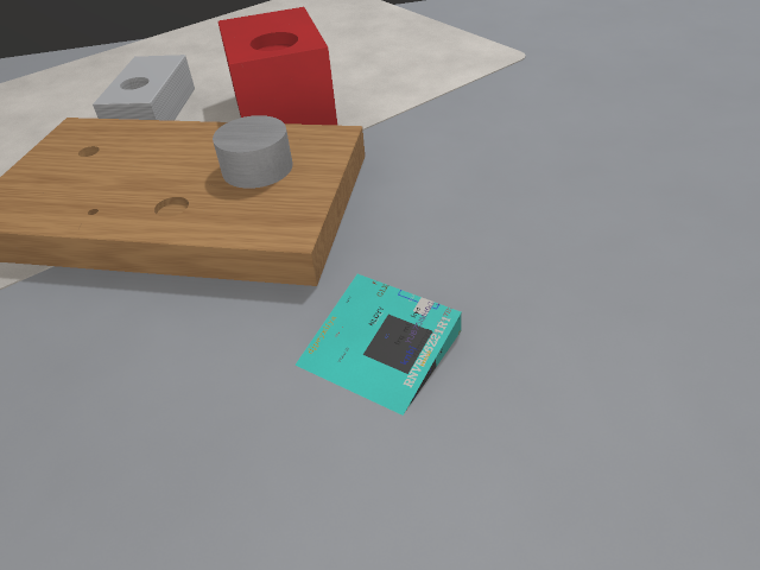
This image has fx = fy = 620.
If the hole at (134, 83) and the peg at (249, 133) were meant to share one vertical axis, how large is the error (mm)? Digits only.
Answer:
146
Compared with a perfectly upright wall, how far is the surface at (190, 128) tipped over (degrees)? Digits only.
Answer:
90
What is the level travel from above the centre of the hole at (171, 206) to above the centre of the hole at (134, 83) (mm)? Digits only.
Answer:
152
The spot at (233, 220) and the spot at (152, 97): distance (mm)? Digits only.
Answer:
150
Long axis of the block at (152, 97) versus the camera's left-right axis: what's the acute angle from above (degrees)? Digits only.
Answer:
86
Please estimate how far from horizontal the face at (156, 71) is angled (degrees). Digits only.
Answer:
0
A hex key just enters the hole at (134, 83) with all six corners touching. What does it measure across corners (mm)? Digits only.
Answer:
19
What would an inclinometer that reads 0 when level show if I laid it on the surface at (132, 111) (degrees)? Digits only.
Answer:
90
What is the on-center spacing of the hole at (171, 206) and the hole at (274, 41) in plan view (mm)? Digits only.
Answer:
131
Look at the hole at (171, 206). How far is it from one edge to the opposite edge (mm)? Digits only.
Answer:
17
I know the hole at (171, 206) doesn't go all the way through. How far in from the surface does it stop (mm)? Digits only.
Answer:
4
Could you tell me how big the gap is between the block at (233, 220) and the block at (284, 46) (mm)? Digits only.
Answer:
7
